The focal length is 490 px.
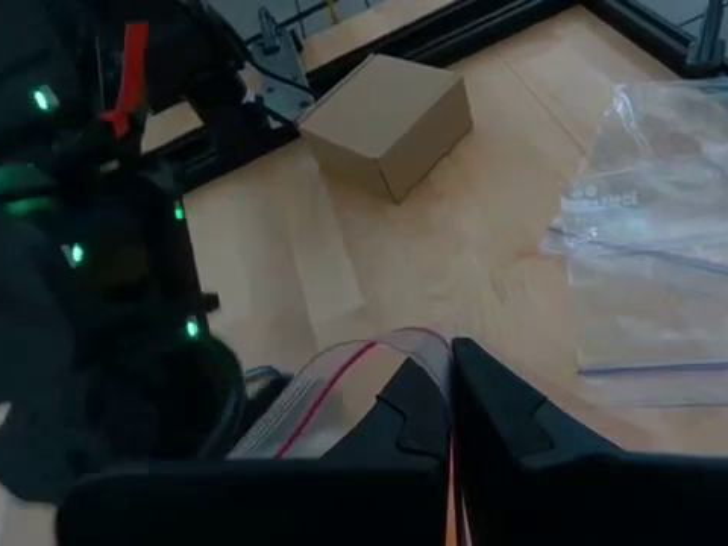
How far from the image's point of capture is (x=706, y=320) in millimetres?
267

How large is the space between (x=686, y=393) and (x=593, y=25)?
364 mm

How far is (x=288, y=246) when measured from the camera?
425 mm

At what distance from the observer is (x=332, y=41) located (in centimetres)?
59.0

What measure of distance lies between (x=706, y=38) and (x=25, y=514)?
0.612 metres

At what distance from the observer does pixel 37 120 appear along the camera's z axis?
182mm

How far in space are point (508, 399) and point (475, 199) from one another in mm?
324

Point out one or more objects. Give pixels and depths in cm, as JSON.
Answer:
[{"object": "small cardboard box", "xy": [390, 117], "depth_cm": 39.0}]

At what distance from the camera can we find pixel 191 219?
1.625ft

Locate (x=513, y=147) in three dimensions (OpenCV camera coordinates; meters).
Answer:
(0.123, -0.103, 0.397)

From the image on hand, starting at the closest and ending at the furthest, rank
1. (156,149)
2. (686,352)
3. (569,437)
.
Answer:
(569,437) < (686,352) < (156,149)

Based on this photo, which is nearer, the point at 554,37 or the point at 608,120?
the point at 608,120

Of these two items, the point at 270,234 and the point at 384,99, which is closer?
the point at 384,99

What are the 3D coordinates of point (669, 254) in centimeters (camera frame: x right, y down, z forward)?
(19.2, -1.2, 29.5)

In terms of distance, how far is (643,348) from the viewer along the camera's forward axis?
0.271m

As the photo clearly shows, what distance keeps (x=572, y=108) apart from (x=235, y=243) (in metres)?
0.313

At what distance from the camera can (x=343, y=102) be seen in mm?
424

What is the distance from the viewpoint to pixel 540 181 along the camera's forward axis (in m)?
0.368
